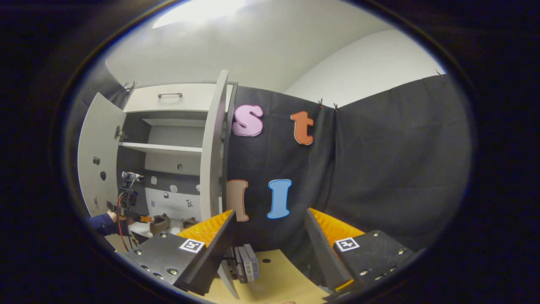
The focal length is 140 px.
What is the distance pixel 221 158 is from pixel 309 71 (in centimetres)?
205.0

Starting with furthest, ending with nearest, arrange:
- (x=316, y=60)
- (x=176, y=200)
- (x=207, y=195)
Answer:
(x=316, y=60) > (x=176, y=200) > (x=207, y=195)

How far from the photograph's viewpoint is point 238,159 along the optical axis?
2.392ft

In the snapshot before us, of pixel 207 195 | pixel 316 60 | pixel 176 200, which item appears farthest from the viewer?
pixel 316 60

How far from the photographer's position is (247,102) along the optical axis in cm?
79.3

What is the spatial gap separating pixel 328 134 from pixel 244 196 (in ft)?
2.297

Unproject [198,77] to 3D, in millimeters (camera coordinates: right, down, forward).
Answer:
(-1222, -1470, 1697)

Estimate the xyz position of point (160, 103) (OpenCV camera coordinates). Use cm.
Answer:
(-41.9, -22.1, 35.3)

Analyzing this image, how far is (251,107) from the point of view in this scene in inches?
30.76

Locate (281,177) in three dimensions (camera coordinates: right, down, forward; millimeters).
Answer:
(63, 152, 779)

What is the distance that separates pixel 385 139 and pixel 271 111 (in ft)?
2.355

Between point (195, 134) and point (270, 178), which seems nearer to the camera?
point (195, 134)

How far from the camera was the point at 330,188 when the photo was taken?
0.814m

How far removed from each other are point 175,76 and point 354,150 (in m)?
2.695

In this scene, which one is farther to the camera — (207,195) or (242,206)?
(242,206)

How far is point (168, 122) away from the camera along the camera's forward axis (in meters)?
0.520

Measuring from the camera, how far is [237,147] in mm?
737

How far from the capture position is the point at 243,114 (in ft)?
2.486

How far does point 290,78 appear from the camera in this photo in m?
1.941

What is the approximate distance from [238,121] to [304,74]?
1.775 metres

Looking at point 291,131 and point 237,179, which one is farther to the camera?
point 291,131

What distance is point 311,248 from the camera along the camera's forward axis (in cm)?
78.1

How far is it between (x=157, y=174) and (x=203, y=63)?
6.206 ft
